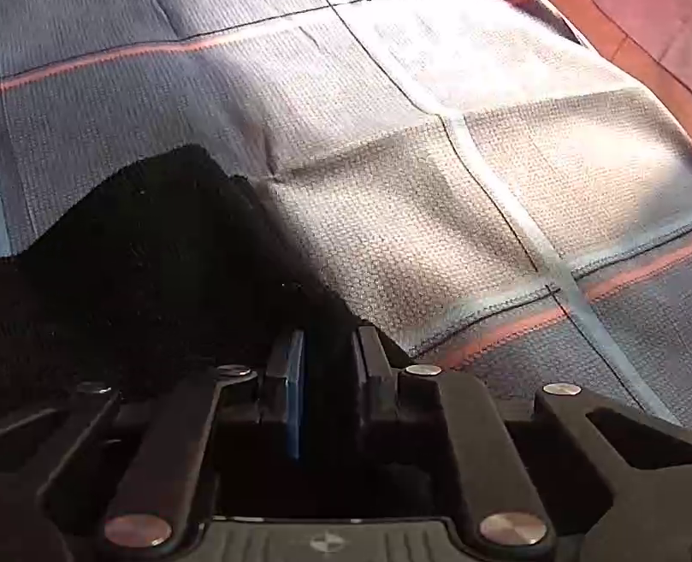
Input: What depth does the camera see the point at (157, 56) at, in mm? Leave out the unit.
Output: 235
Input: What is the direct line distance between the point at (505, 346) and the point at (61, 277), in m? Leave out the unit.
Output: 0.121
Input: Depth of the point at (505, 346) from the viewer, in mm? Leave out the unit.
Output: 178
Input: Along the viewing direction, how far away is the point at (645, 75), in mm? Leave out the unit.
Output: 603
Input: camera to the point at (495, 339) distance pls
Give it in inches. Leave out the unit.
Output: 7.0
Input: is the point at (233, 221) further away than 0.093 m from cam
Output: yes
